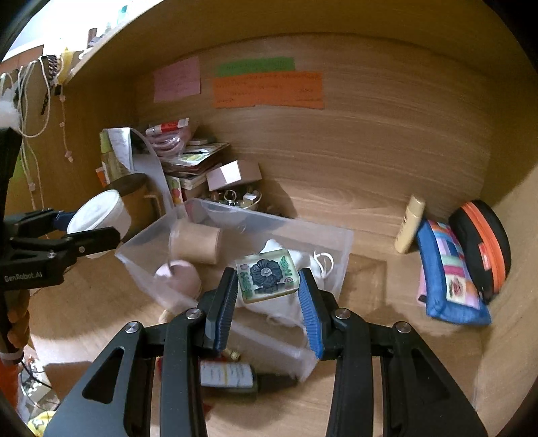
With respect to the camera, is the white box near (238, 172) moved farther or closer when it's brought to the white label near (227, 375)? closer
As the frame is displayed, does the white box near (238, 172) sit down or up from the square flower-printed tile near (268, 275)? up
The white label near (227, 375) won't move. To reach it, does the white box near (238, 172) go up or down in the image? down
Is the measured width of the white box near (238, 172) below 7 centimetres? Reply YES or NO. YES
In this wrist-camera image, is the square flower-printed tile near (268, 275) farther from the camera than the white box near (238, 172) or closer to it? closer
